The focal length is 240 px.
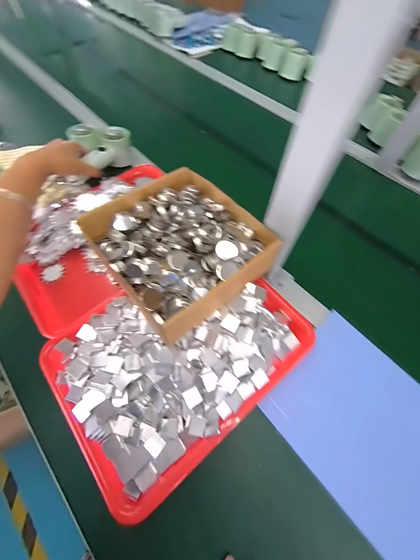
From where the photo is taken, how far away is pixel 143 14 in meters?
0.974

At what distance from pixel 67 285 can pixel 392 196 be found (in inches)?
31.41

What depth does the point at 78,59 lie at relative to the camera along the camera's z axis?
1.409m

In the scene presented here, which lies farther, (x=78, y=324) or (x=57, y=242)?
(x=57, y=242)

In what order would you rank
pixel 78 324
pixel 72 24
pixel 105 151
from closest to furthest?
1. pixel 78 324
2. pixel 105 151
3. pixel 72 24

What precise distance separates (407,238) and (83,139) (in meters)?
0.808

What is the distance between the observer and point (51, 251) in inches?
16.42

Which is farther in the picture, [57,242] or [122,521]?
[57,242]

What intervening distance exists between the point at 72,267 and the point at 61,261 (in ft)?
0.083

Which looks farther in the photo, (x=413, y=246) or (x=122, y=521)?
(x=413, y=246)

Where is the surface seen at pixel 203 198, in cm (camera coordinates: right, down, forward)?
(-1.1, -13.2, 38.2)

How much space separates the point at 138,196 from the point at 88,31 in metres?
1.763

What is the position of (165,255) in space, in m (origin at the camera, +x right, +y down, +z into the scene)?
(-0.068, -0.038, 0.362)

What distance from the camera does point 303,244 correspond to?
0.800 metres

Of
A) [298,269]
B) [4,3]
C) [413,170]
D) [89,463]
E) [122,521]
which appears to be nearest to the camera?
[122,521]

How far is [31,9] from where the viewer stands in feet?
3.405

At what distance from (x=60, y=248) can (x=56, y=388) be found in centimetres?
23.2

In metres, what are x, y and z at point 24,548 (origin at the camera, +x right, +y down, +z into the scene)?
(-0.587, 0.850, 0.744)

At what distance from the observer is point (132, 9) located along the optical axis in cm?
99.2

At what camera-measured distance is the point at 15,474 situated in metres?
0.830

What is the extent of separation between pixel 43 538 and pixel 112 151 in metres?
1.188

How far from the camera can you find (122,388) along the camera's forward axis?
31.5 cm

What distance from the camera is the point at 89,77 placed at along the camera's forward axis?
155.3 centimetres
